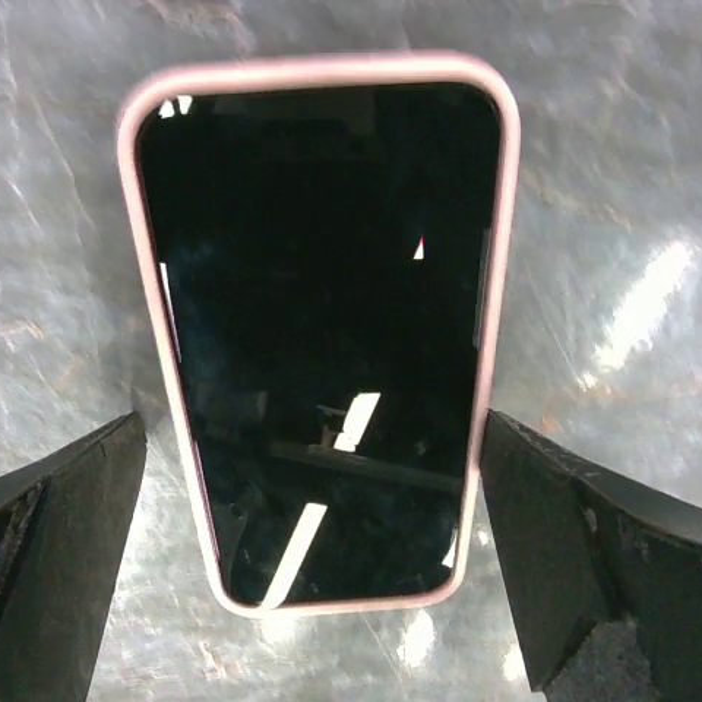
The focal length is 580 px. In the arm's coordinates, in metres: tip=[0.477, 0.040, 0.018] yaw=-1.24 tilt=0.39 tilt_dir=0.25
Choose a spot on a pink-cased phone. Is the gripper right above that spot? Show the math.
Pink-cased phone: pixel (417, 66)
Spot straight below the gripper: (310, 424)
Gap right in the image: about 0.021 m
Gap up in the image: about 0.084 m
Image right, in the arm's axes = (cos(yaw), sin(yaw)) = (cos(-1.24), sin(-1.24)) = (0.325, -0.946)
Image up, in the arm's axes = (-sin(yaw), cos(yaw)) = (0.946, 0.325)
Move = gap right * image right + gap up * image up = 0.021 * (0.325, -0.946) + 0.084 * (0.946, 0.325) = (0.086, 0.007) m
Target = tip + move = (0.477, 0.040) + (0.086, 0.007) = (0.563, 0.047) m
Length of the move = sqrt(0.086^2 + 0.007^2) = 0.086 m
Lined up (within 0.02 m)? 0.086 >= 0.02, so no
